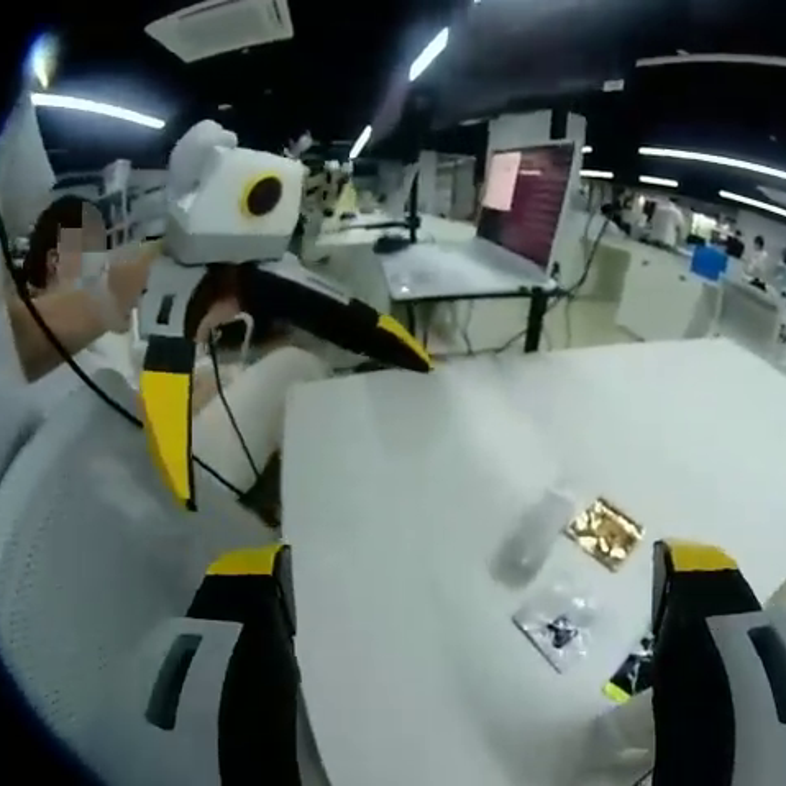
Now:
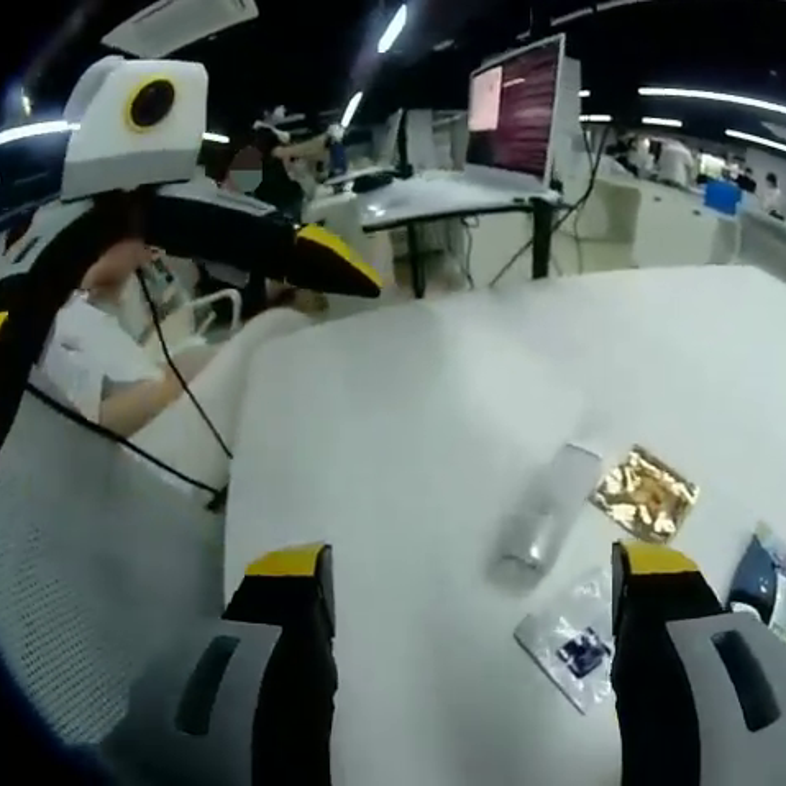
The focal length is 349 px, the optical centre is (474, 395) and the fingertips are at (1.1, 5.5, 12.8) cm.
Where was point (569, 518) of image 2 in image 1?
[548, 543]
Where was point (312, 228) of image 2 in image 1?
[384, 318]
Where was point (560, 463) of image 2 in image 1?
[544, 503]
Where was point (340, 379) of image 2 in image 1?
[370, 428]
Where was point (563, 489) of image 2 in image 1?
[546, 522]
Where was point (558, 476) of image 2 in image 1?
[543, 512]
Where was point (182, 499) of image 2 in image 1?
[224, 498]
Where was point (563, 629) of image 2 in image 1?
[546, 615]
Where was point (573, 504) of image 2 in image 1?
[551, 533]
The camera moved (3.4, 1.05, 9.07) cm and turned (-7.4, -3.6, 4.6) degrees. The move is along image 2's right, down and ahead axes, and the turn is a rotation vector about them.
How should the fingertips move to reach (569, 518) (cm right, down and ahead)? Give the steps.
Same point in image 1: (548, 543)
Lens distortion: too large to triangulate
Depth by eye ≈ 17.5 cm
Right of the camera ≈ 5.1 cm
Down from the camera ≈ 6.6 cm
Offset = (right, down, depth) - fingertips = (5.1, 6.6, 17.5) - (1.1, 5.5, 12.8) = (4.0, 1.1, 4.7) cm
If I closed now, would that point be between the fingertips? no
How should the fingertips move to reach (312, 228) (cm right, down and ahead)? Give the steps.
Same point in image 1: (384, 318)
Lens distortion: too large to triangulate
Depth by eye ≈ 13.7 cm
Right of the camera ≈ -7.6 cm
Down from the camera ≈ -7.8 cm
Offset = (right, down, depth) - fingertips = (-7.6, -7.8, 13.7) - (1.1, 5.5, 12.8) = (-8.7, -13.3, 0.9) cm
If I closed now, would that point be between the fingertips? no
